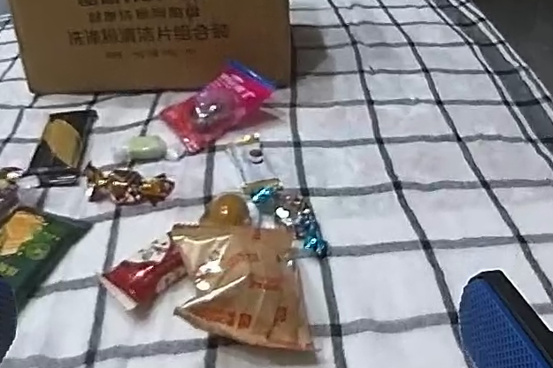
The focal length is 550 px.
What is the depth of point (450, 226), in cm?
30.6
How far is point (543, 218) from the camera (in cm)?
30.0
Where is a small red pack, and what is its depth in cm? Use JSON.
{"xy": [147, 272], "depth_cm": 27.2}
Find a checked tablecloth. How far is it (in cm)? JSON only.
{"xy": [408, 122], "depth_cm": 40.4}
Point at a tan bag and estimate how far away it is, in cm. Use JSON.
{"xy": [253, 286], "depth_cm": 23.7}
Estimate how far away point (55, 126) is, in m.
0.41
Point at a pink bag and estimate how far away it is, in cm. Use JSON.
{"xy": [218, 109], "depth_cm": 40.2}
